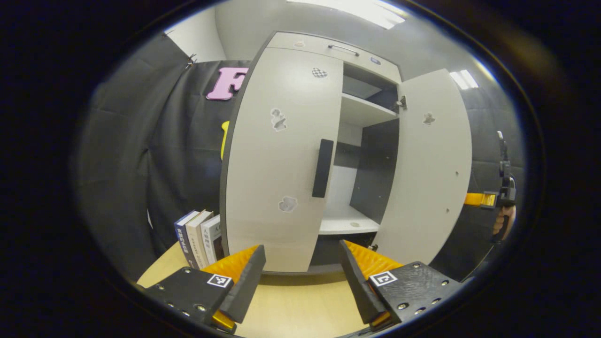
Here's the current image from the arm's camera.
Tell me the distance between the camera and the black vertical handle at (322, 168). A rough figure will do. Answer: 35 centimetres
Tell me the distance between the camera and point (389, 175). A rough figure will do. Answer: 49 centimetres
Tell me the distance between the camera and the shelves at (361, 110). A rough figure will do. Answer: 48 centimetres
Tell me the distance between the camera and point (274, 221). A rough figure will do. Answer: 38 centimetres
